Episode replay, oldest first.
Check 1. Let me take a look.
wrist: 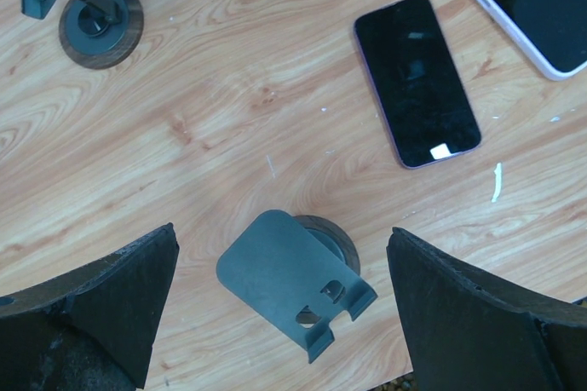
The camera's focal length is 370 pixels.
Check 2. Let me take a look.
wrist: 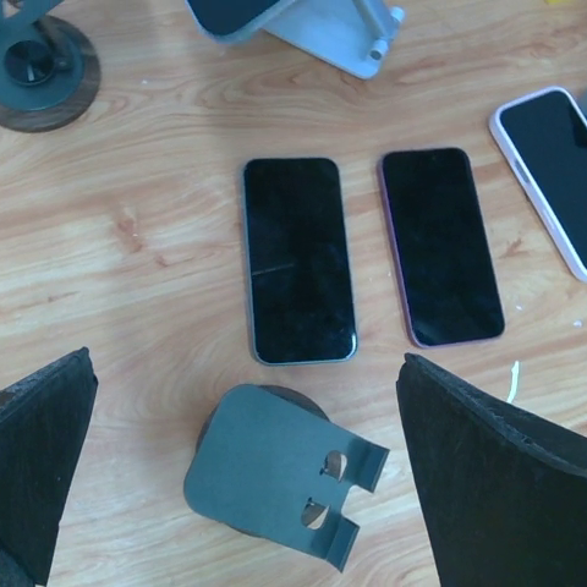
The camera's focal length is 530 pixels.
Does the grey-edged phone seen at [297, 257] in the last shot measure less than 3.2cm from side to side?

no

